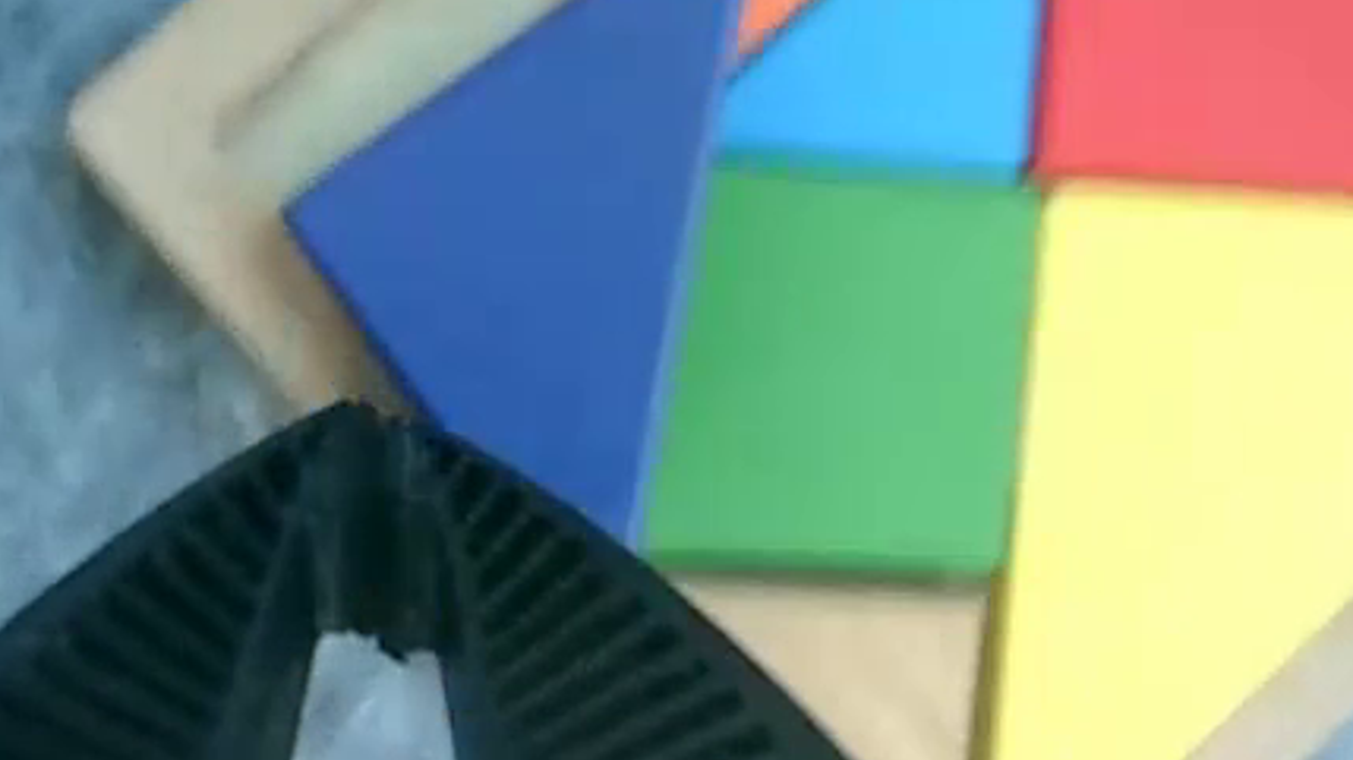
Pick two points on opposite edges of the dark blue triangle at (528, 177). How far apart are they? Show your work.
Physical span ≈ 2.8 cm
Edges: (368, 145), (696, 211)
Span in the image = √((696 − 368)² + (211 − 145)²) = 335 px
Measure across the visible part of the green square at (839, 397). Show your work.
Physical span ≈ 3.5 cm
Edges: (823, 568), (861, 179)
Span in the image = √((861 − 823)² + (568 − 179)²) = 391 px
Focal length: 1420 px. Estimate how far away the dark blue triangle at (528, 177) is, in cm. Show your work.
Distance = focal length × physical span ÷ span in the image = 1420 × 2.8 ÷ 335 = 11.9 cm
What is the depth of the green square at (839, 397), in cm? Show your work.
Distance = focal length × physical span ÷ span in the image = 1420 × 3.5 ÷ 391 = 12.7 cm
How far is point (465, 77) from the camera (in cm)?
11.8
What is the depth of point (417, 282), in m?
0.117
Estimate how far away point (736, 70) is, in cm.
12.5
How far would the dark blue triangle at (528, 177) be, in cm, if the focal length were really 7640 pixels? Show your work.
Distance = focal length × physical span ÷ span in the image = 7640 × 2.8 ÷ 335 = 63.9 cm
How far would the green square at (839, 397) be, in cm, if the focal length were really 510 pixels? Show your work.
Distance = focal length × physical span ÷ span in the image = 510 × 3.5 ÷ 391 = 4.6 cm
